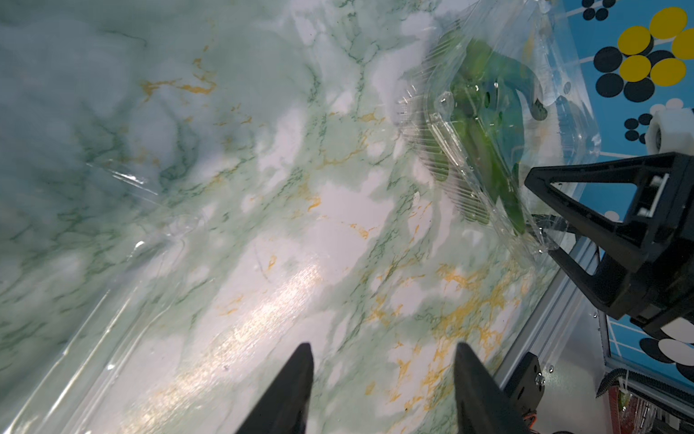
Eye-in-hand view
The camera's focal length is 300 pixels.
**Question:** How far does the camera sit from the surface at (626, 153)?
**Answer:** about 352 millimetres

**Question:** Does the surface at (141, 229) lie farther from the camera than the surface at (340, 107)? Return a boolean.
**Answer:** false

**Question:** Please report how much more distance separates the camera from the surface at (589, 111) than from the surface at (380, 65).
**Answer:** about 155 millimetres

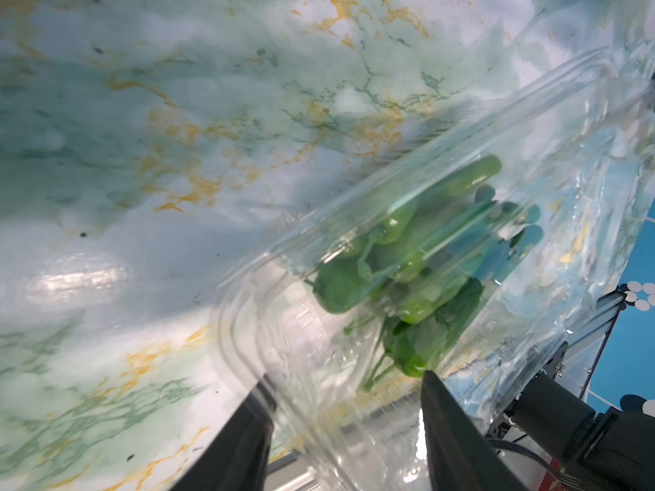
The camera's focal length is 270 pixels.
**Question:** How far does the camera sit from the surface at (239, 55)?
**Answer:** about 92 millimetres

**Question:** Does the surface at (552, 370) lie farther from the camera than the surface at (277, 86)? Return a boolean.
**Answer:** true

